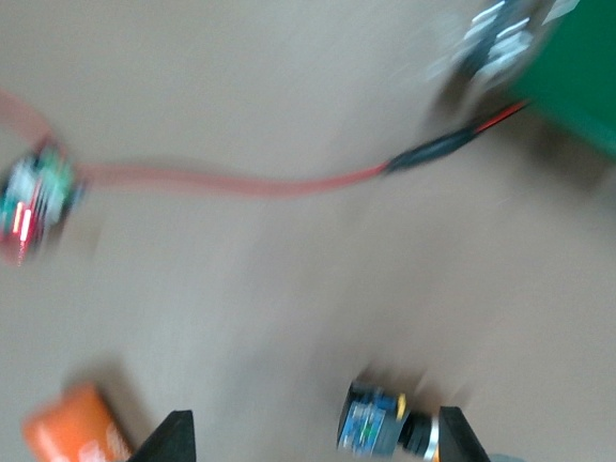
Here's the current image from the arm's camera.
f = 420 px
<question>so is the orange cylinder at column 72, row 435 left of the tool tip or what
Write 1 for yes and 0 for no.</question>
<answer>1</answer>
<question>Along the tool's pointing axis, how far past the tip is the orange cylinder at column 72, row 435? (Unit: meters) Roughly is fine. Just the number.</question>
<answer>0.10</answer>
